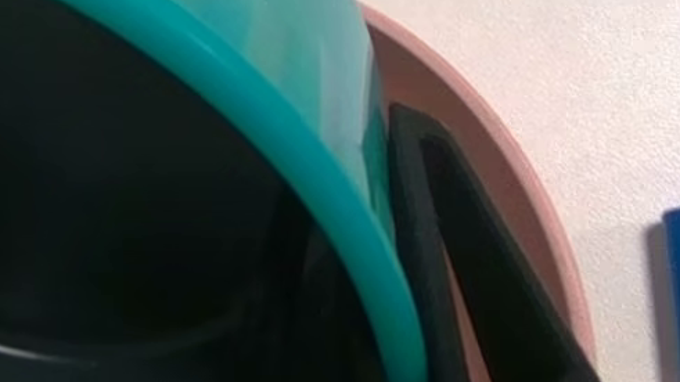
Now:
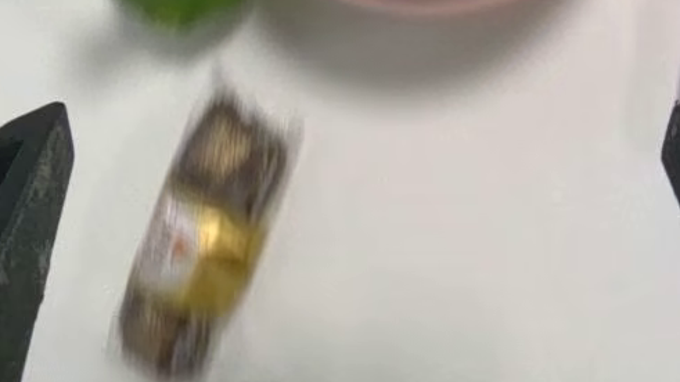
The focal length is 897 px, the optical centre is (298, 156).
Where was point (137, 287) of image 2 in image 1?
out of view
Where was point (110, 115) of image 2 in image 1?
out of view
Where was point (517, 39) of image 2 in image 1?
out of view
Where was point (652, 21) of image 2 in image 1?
out of view
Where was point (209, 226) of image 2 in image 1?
out of view
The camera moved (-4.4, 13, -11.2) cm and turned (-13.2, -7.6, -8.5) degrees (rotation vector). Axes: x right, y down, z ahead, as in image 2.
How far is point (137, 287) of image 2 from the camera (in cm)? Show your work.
Match in image 1: out of view, so can't triangulate
Depth by eye ≈ 35.8 cm
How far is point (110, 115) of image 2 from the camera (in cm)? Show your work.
Match in image 1: out of view, so can't triangulate
Depth by eye ≈ 40.5 cm
